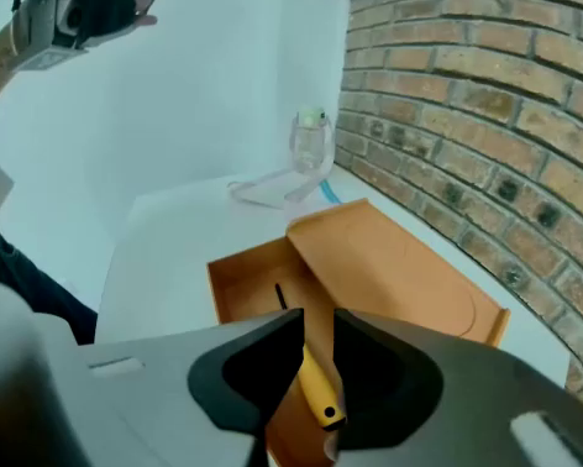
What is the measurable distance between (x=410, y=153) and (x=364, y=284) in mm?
327

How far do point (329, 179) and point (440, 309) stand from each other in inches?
16.73

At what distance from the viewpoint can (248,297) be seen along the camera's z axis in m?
0.23

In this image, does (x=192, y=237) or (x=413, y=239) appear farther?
(x=192, y=237)

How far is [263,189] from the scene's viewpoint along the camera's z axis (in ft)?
1.48

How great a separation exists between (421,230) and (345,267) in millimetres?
259

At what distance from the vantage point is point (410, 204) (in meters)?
0.37

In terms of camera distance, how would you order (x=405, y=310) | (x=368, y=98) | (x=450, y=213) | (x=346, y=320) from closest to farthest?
(x=346, y=320)
(x=405, y=310)
(x=450, y=213)
(x=368, y=98)

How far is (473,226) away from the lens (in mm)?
242

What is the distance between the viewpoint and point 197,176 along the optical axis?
0.48m

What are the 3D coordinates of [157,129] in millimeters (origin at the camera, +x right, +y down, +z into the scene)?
(-344, -249, 383)

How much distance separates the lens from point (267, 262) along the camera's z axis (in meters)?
0.25

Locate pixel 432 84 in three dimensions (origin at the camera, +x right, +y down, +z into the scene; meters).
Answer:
(0.257, -0.280, 0.222)

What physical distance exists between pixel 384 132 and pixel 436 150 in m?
0.14

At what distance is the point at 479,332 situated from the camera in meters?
0.12

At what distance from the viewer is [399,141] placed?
0.34m

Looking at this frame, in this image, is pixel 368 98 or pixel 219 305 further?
pixel 368 98

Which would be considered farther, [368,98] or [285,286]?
[368,98]

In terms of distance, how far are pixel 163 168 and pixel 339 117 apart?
529mm

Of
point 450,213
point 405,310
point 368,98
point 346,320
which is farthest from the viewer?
point 368,98

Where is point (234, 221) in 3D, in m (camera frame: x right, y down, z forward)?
(-0.111, -0.022, 0.357)

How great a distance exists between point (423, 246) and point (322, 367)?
181 millimetres

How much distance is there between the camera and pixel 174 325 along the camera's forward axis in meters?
0.20
